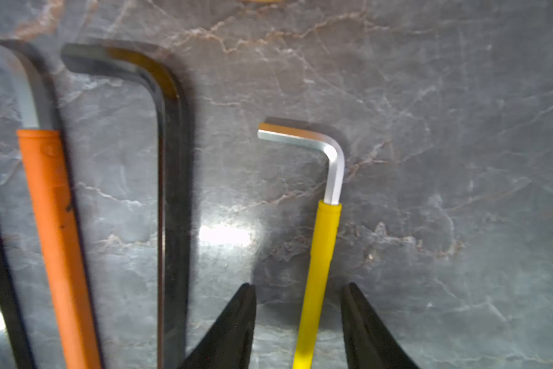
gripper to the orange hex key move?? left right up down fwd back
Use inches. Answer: left by 4.2 in, down by 1.0 in, back by 0.3 in
